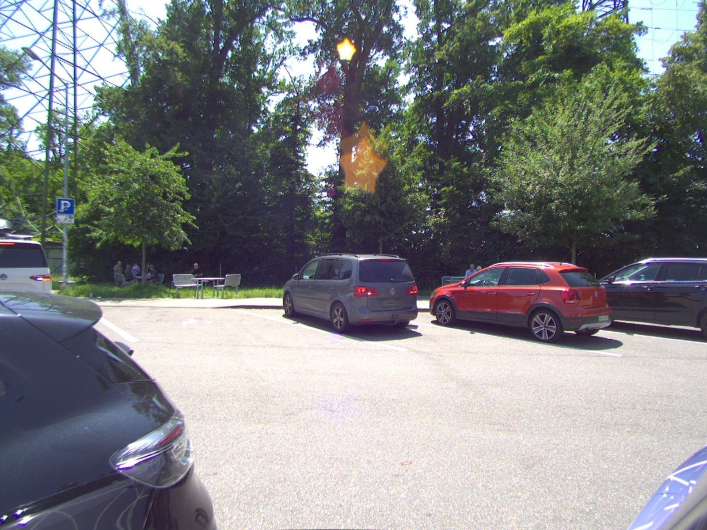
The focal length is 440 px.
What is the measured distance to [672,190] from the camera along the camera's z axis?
2053 centimetres

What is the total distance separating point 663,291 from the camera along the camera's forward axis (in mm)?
9523

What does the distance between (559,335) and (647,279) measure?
116 inches

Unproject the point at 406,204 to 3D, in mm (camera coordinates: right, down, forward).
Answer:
(2114, -2353, 17828)

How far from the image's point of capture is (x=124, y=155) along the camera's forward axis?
60.5 ft

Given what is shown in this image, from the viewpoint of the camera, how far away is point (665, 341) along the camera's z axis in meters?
8.54

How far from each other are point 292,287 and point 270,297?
4248 millimetres

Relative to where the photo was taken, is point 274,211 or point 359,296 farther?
point 274,211

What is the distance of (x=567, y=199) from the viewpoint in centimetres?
1715

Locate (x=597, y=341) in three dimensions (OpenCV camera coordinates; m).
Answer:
(4.54, 1.37, 8.47)

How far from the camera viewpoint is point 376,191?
18.0m

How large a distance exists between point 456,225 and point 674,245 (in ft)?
35.2

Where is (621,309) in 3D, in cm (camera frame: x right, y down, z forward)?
(596, 95, 1013)

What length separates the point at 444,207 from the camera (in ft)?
91.5

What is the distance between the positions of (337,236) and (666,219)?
58.6 feet

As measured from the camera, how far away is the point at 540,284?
868 centimetres

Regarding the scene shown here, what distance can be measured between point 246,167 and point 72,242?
1302cm

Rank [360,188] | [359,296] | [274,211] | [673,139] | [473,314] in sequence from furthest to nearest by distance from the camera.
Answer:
[274,211], [673,139], [360,188], [473,314], [359,296]

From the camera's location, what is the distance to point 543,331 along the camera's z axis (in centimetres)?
867

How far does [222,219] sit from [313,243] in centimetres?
794

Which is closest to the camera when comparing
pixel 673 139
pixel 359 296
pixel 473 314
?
pixel 359 296

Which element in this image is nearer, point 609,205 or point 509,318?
point 509,318

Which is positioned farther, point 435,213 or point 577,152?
point 435,213
